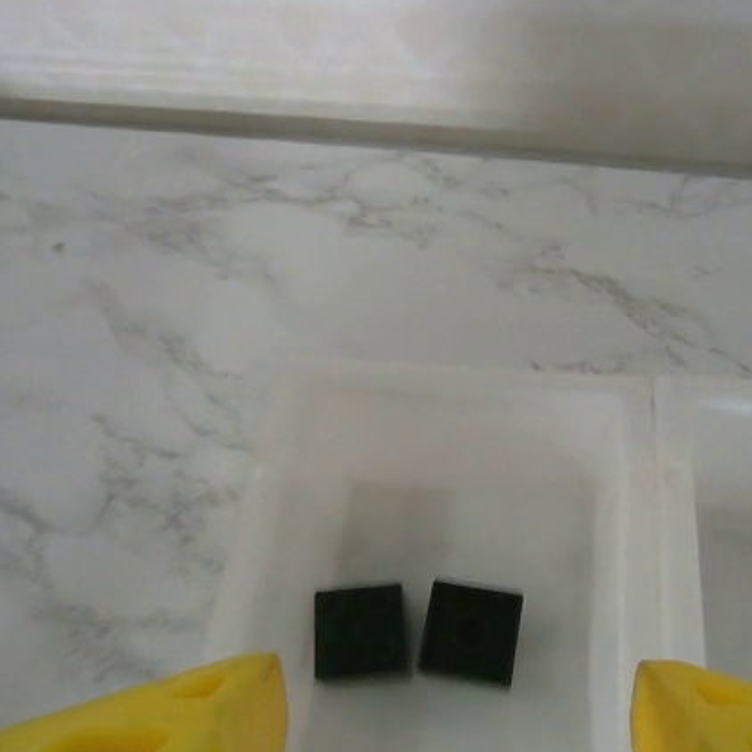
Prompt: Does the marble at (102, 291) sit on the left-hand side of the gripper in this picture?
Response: yes

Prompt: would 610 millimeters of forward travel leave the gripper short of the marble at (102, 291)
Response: no

